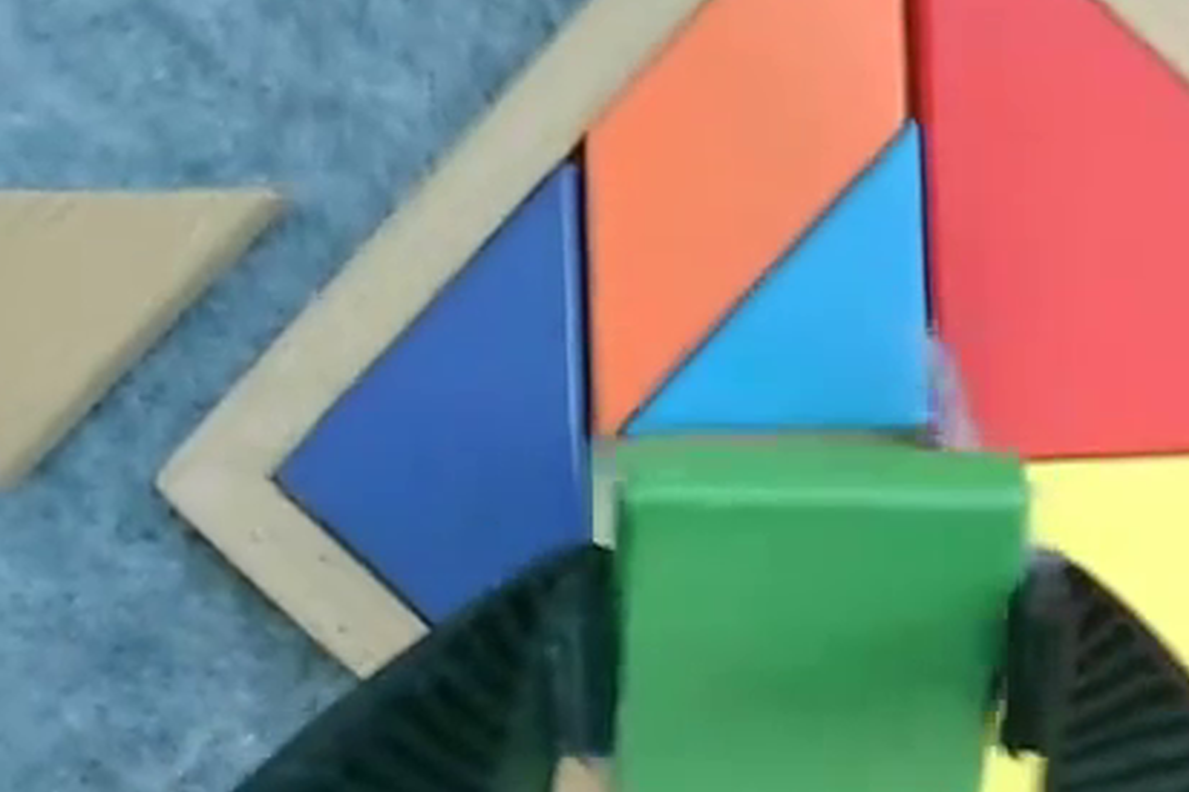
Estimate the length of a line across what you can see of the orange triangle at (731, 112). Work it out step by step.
True size ≈ 2.5 cm
Edges: (665, 49), (828, 203)
Size in pixels = √((828 - 665)² + (203 - 49)²) = 224 px
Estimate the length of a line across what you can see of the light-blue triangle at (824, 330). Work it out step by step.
True size ≈ 2.4 cm
Edges: (764, 274), (925, 426)
Size in pixels = √((925 - 764)² + (426 - 274)²) = 221 px
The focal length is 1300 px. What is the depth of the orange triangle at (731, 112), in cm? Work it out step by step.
Depth = focal length · true size / size in pixels = 1300 · 2.5 / 224 = 14.5 cm
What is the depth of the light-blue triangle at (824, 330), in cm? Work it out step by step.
Depth = focal length · true size / size in pixels = 1300 · 2.4 / 221 = 14.1 cm
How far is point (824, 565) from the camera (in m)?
0.115
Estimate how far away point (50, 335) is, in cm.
14.4
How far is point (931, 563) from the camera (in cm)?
11.5
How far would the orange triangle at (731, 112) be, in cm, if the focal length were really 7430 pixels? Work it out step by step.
Depth = focal length · true size / size in pixels = 7430 · 2.5 / 224 = 82.9 cm
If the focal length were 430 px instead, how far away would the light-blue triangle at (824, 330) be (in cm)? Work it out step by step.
Depth = focal length · true size / size in pixels = 430 · 2.4 / 221 = 4.7 cm
